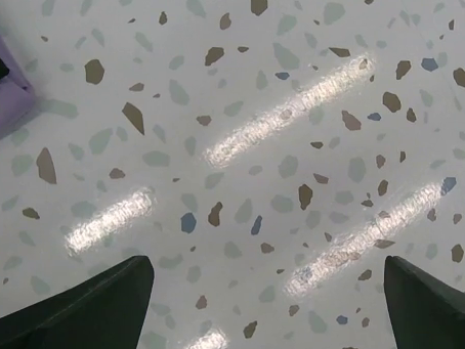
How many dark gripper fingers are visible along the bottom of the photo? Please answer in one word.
Two
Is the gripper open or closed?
The gripper is open.
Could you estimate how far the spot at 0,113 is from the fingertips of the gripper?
roughly 24.4 cm
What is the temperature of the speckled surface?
The temperature of the speckled surface cannot be determined from the photo.
